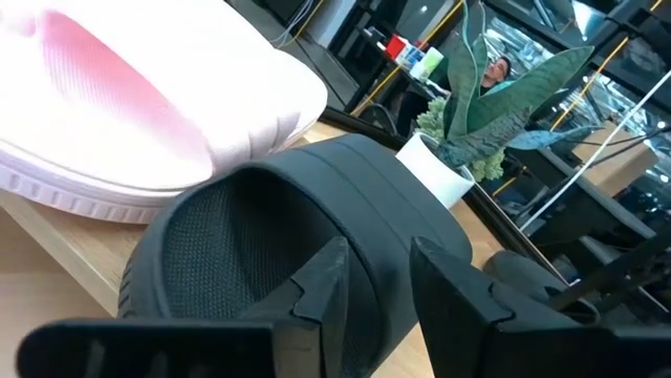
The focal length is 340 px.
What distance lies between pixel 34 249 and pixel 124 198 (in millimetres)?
69

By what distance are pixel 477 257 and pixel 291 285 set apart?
435 mm

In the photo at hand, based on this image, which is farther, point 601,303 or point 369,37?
point 369,37

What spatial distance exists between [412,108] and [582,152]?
1.68 m

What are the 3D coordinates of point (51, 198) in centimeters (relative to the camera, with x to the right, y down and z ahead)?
(-8.8, 0.2, 10.3)

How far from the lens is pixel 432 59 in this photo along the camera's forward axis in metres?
2.40

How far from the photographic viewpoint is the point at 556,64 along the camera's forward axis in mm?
292

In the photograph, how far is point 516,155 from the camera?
0.91 meters

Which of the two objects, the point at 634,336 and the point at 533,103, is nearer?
the point at 634,336

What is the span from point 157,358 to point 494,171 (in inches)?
20.93

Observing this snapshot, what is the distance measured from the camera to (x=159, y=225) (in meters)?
0.11

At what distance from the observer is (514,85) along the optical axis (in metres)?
0.33

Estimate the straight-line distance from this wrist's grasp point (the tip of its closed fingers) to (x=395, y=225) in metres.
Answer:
0.02

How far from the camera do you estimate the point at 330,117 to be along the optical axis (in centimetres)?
47.6

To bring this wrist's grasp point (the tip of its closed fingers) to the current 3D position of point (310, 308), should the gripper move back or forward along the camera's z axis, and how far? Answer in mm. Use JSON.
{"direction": "back", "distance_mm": 47}

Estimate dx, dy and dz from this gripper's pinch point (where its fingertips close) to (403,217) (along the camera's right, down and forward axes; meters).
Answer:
(0.015, -0.009, 0.026)

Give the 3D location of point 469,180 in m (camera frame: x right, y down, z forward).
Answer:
(0.172, -0.016, 0.448)

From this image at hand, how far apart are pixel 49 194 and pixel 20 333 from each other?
0.06m

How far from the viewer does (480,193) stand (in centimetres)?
64.8

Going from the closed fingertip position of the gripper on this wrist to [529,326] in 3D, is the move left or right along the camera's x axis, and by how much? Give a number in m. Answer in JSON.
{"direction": "right", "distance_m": 0.021}

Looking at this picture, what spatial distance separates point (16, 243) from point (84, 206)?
6.8 cm

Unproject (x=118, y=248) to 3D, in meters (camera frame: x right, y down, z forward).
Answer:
(-0.086, 0.022, 0.131)

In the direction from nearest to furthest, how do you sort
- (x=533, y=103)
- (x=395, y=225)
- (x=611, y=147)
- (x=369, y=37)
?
(x=395, y=225)
(x=533, y=103)
(x=611, y=147)
(x=369, y=37)

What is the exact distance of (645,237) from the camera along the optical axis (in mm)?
750

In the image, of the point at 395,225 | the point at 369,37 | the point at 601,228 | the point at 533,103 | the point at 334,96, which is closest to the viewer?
the point at 395,225

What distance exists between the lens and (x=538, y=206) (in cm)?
83.1

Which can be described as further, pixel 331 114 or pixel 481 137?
pixel 331 114
